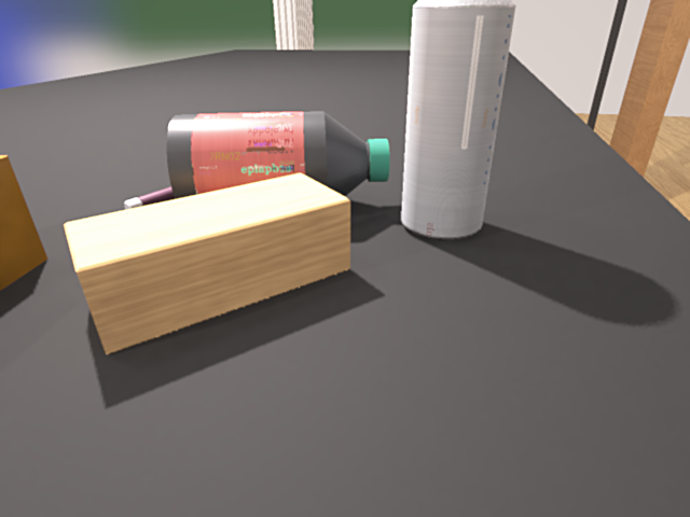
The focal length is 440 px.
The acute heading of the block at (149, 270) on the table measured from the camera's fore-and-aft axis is 57 degrees.
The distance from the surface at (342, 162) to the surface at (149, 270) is 14.8 cm.
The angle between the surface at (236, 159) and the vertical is 22 degrees.
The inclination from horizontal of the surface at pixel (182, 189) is 83 degrees.
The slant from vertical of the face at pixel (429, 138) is 0 degrees.
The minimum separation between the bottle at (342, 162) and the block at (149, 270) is 1.3 cm.
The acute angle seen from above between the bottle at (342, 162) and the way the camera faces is 87 degrees.
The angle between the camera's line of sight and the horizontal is 29 degrees.
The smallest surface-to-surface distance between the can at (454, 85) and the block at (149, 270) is 5.6 cm.
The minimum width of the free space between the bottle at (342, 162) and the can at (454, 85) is 1.4 cm.
